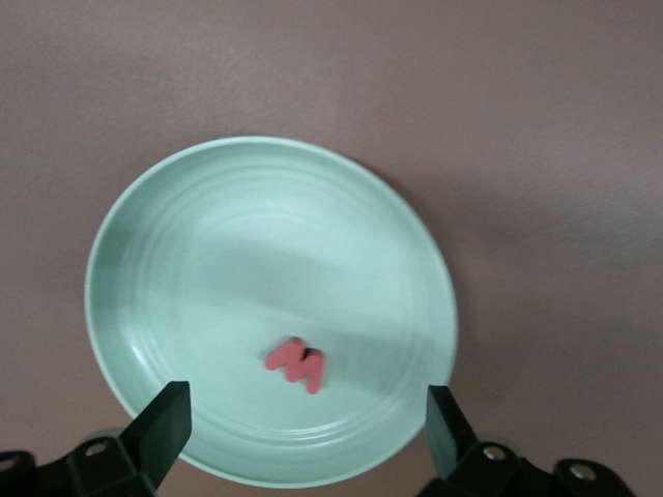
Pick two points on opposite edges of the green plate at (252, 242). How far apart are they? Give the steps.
Actual size: about 19.8 cm
Edges: (127, 188), (416, 432)
Size in the image = sqrt((416 - 127)^2 + (432 - 188)^2) = 378 px
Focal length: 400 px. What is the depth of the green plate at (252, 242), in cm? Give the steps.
Depth = focal length * actual size / size in the image = 400 * 19.8 / 378 = 21.0 cm
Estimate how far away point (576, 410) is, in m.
0.234
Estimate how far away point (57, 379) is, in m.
0.268
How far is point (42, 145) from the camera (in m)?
0.229
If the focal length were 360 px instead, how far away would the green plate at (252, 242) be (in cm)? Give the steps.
Depth = focal length * actual size / size in the image = 360 * 19.8 / 378 = 18.9 cm
